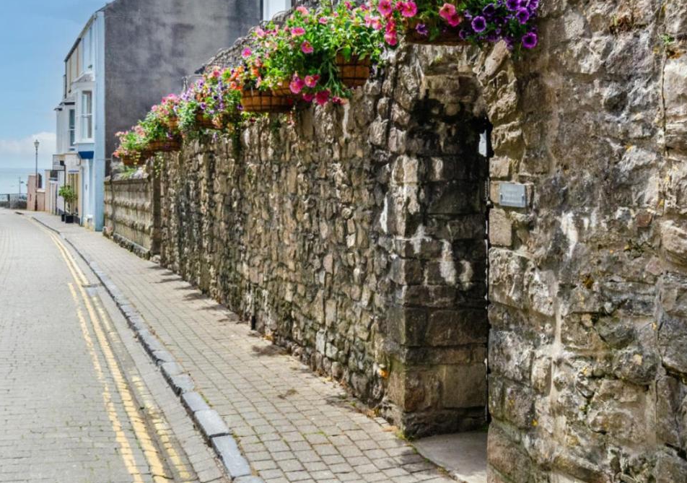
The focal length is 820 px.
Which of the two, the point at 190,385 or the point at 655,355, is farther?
the point at 190,385

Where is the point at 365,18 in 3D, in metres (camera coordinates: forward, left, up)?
(6.79, -0.18, 1.86)

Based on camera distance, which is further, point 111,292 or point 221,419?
point 111,292

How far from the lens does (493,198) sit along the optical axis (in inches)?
203

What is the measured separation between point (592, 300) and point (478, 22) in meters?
1.66

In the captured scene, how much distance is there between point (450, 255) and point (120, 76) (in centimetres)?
2960

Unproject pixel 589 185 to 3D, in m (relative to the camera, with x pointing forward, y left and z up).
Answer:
(4.23, -1.27, 0.29)

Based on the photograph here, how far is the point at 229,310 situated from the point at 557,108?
360 inches

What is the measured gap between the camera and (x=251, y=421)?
276 inches

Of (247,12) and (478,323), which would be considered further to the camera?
(247,12)

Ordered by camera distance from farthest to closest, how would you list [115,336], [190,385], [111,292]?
[111,292], [115,336], [190,385]

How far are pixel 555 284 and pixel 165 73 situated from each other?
31.1m

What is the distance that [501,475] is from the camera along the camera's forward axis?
5142mm

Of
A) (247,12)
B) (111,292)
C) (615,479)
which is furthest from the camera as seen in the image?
(247,12)

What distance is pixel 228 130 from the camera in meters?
11.9

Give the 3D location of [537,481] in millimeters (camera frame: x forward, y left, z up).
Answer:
(4778, -1115, -1383)

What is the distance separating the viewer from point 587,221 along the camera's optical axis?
425 cm

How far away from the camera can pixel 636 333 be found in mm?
3966

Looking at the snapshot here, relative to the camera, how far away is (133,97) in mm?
34092

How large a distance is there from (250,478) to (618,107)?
137 inches

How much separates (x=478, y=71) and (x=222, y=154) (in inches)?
327

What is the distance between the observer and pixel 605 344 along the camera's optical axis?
4.16 m

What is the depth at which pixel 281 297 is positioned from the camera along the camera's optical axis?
32.8 feet
